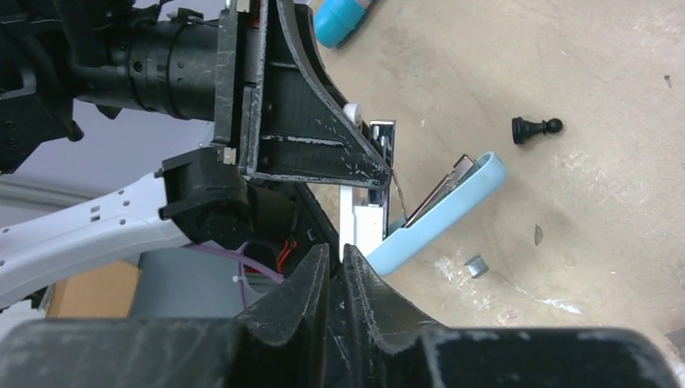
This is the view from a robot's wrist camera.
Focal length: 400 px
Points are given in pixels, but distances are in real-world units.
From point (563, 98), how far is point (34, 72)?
roughly 34cm
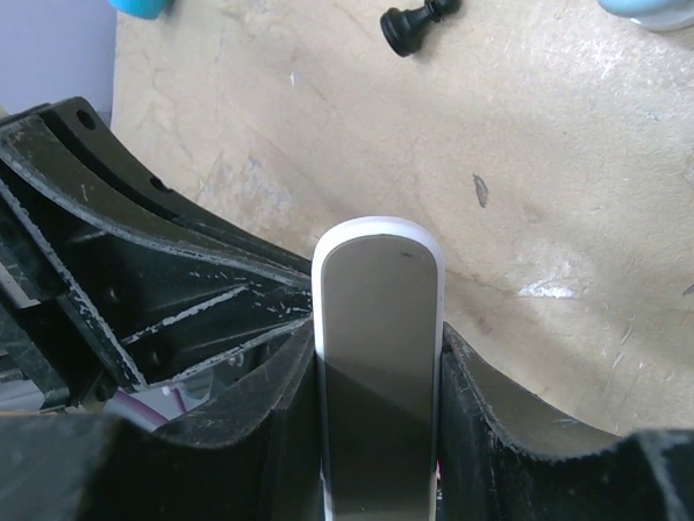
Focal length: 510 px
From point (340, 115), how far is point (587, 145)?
roughly 14cm
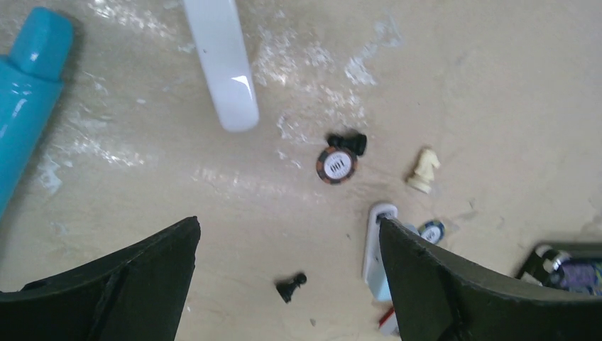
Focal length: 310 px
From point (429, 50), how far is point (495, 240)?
roughly 28cm
